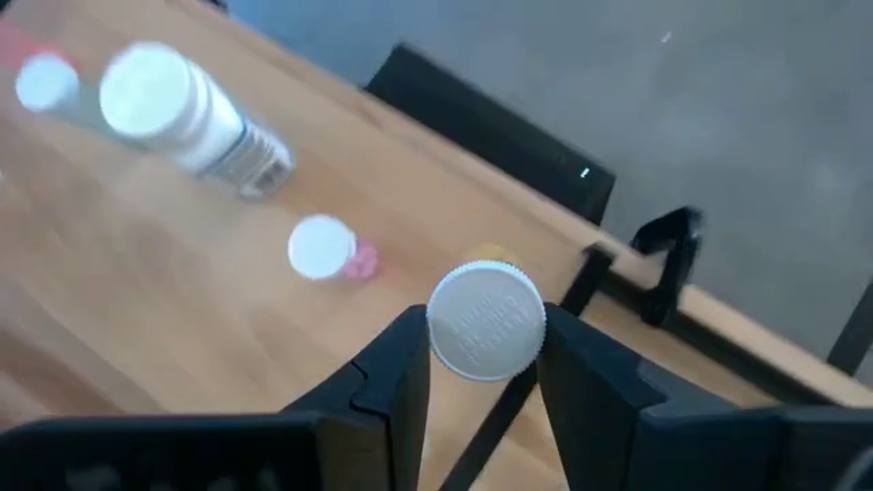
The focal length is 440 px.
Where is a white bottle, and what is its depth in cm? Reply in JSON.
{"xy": [168, 108], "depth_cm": 17.3}
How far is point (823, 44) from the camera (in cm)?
120.0
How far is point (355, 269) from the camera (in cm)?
23.4
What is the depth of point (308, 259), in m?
0.181
